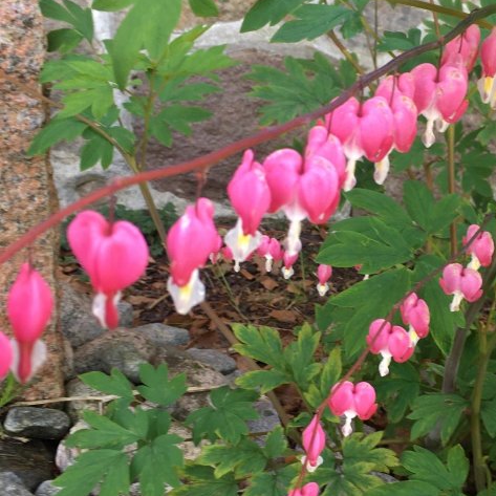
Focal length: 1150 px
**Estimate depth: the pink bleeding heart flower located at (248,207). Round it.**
~37 centimetres.

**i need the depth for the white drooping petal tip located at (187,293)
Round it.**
~37 centimetres.

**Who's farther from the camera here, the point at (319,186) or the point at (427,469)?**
The point at (427,469).

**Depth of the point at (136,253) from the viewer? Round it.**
~35 centimetres.

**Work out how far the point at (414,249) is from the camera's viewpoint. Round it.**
~56 centimetres.

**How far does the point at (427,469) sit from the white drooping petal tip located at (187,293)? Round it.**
~23 centimetres.

